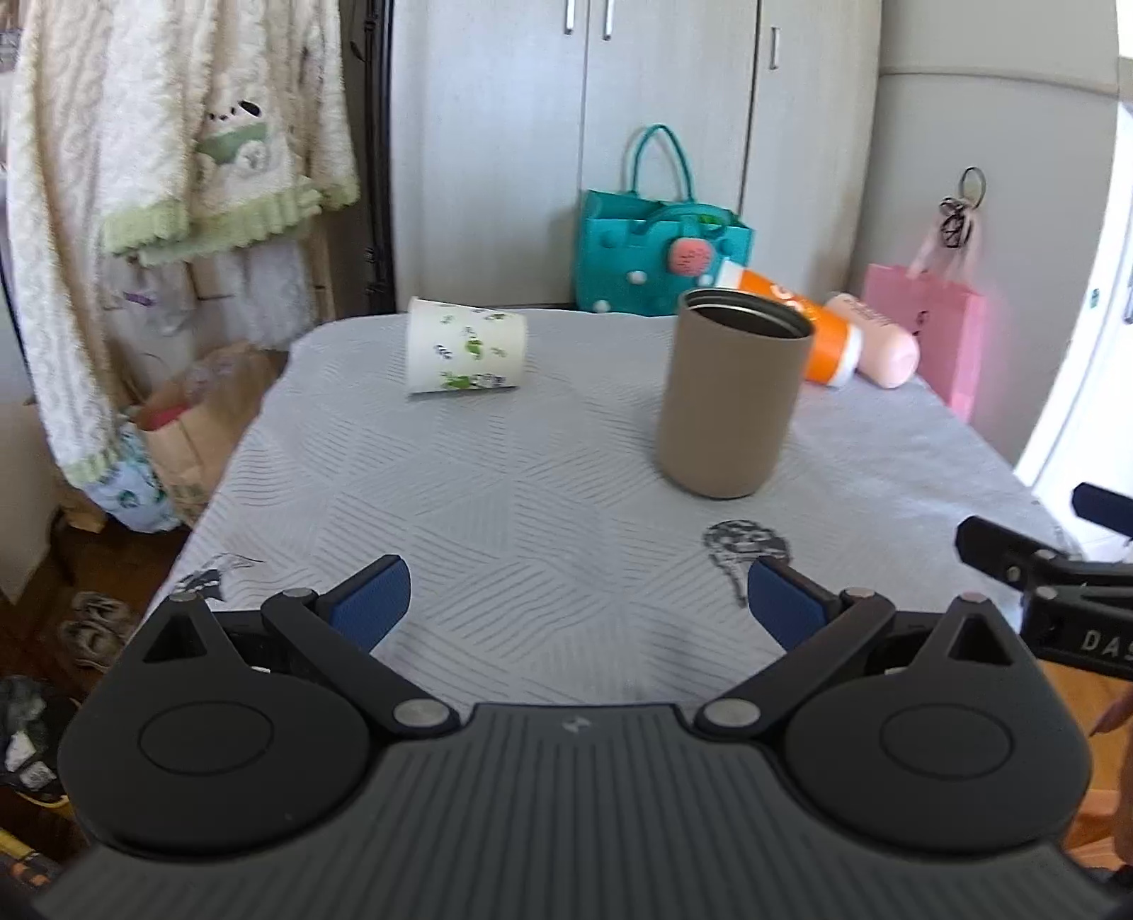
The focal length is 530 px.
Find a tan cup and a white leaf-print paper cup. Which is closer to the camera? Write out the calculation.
Tan cup: at (733, 393), depth ≈ 25.2 cm
White leaf-print paper cup: at (467, 345), depth ≈ 33.9 cm
Depths: 25.2 < 33.9
Closer to the camera: tan cup
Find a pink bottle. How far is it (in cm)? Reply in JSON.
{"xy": [875, 340], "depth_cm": 42.2}
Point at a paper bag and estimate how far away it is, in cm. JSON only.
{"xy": [192, 425], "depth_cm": 74.0}
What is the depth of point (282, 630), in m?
0.077
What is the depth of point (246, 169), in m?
0.506
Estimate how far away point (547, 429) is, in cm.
33.8
